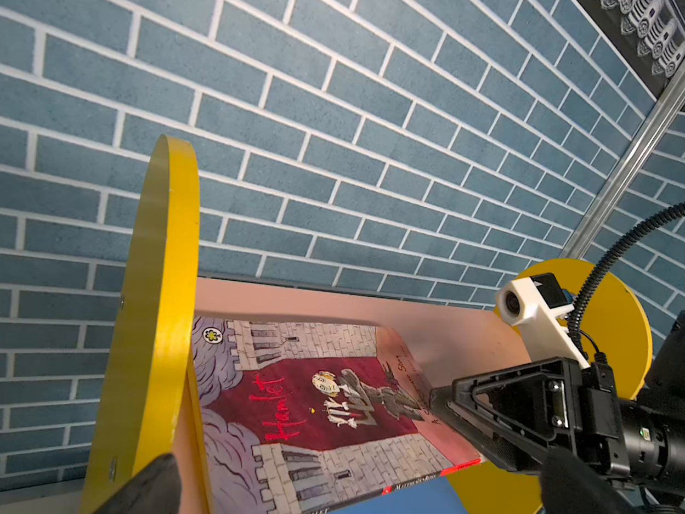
Is the scrawled red title located at the right of the gripper, in this picture?

No

How far in front of the tool tip does the cover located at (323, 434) sit along the gripper's pointing direction, ignoring sideways offset? In cm, please. Leave out the unit.

9.2

Lateral shift needed to align the end effector with the cover? In cm, please. Leave out the unit. Positive means right.

-2.3

